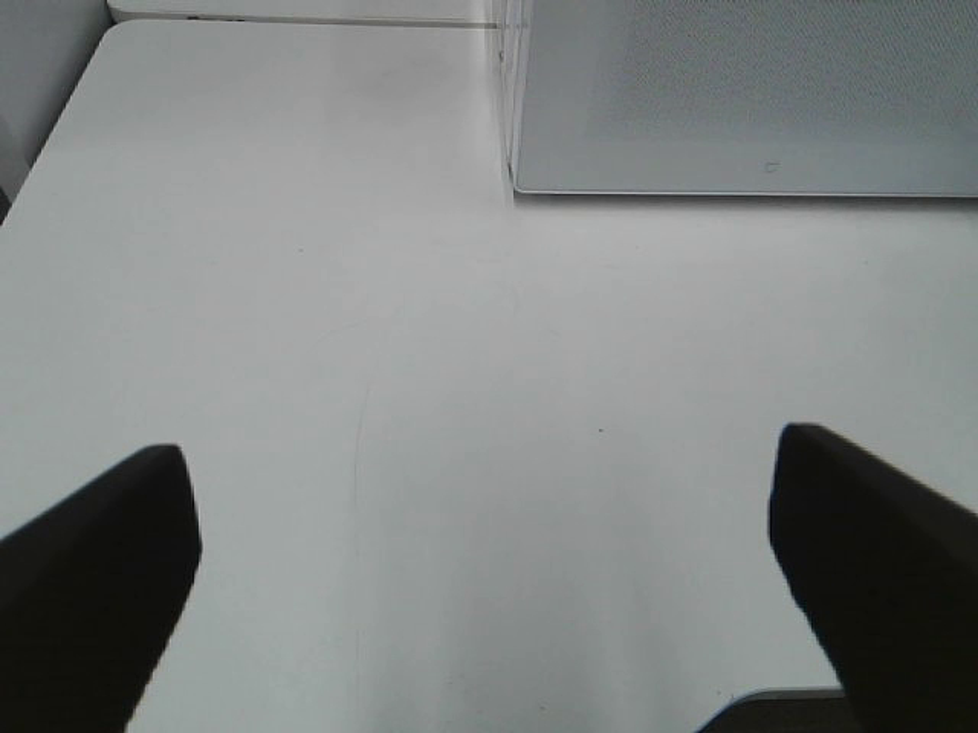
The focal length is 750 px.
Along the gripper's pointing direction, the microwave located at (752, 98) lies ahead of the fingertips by 0.395 m.
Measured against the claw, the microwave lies right.
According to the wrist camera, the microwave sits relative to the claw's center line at 0.041 m up.
